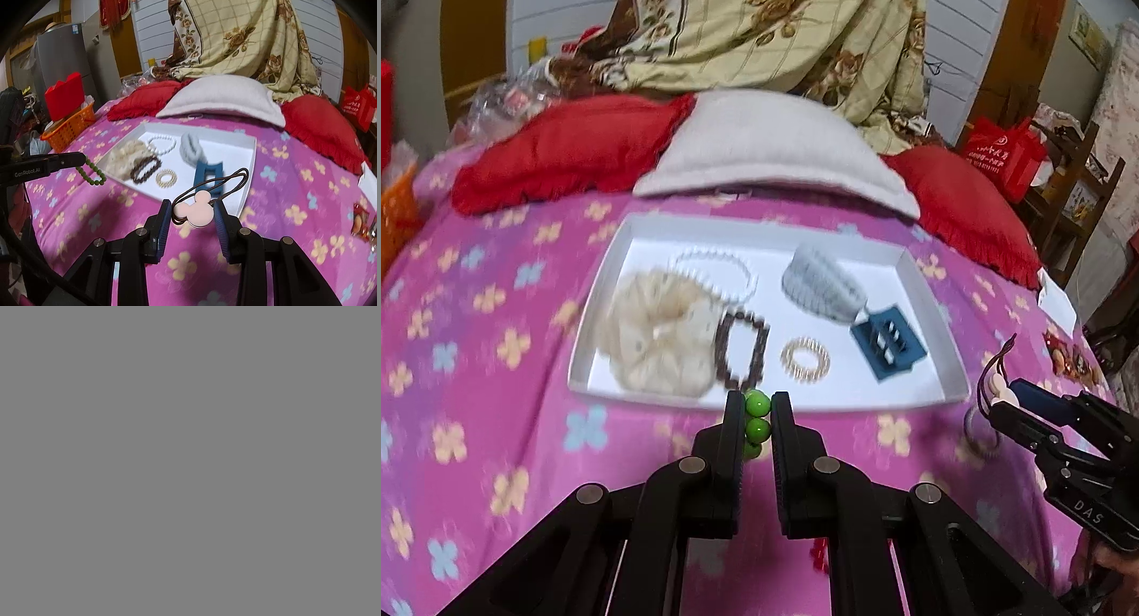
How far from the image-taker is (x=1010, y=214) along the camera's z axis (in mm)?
487

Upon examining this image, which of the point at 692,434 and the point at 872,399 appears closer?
the point at 692,434

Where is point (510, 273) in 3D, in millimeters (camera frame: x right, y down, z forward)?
(-276, -41, 291)

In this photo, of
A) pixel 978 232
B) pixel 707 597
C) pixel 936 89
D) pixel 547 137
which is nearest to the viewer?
pixel 707 597

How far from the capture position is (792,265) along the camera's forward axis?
1.041ft

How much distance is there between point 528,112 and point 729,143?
663 mm

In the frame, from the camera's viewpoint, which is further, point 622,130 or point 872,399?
point 622,130

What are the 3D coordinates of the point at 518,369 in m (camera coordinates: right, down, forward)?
(-0.207, 0.050, 0.225)

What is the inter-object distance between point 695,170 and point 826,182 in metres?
0.18

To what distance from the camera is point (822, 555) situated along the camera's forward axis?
6.95 inches

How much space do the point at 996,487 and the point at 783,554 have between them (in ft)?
0.72

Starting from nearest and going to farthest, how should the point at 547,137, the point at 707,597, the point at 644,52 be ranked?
the point at 707,597
the point at 547,137
the point at 644,52

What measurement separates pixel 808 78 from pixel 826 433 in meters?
0.96

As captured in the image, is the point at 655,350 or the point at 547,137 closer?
the point at 655,350

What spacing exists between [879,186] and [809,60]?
19.93 inches

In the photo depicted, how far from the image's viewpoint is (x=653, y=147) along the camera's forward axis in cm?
42.5

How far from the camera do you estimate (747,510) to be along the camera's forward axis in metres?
0.20

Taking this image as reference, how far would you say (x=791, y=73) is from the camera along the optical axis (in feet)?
2.28

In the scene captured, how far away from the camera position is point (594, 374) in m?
0.24

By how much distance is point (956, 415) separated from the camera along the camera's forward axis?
0.27 meters

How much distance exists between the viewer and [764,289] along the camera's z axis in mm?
334

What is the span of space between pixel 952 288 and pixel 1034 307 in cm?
22.6

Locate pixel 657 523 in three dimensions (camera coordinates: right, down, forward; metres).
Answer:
(-0.020, 0.042, 0.052)
